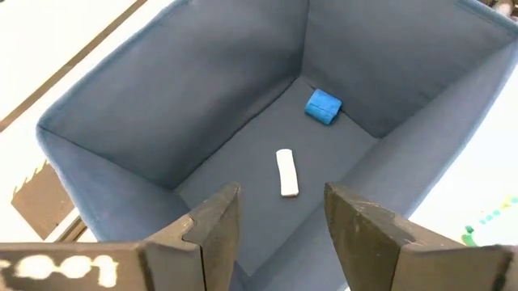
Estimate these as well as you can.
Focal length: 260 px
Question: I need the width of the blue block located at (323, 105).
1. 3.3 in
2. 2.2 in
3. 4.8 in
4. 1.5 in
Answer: 2

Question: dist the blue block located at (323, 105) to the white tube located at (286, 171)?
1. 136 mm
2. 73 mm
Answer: 1

